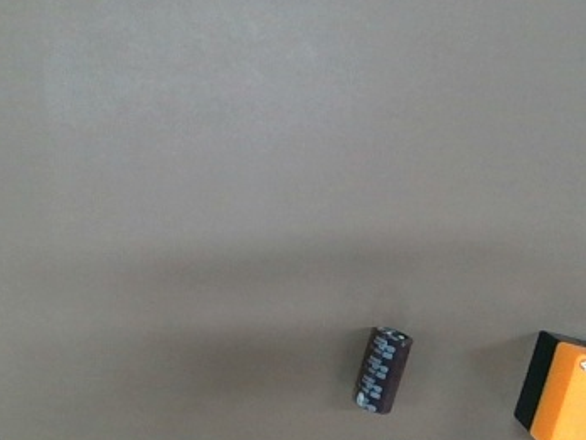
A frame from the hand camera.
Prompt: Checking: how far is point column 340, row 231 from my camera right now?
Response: Around 515 millimeters.

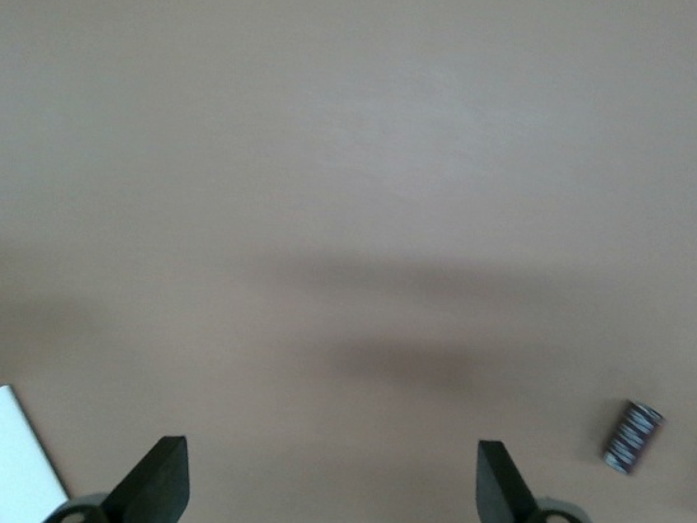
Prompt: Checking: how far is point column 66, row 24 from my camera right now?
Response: Around 477 millimeters.

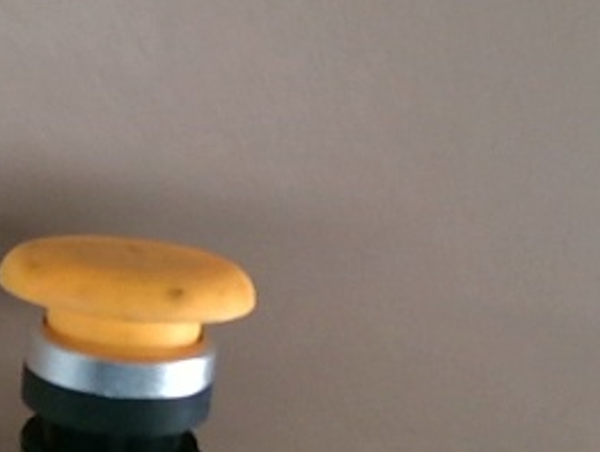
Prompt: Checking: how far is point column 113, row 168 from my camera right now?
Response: Around 251 millimeters.

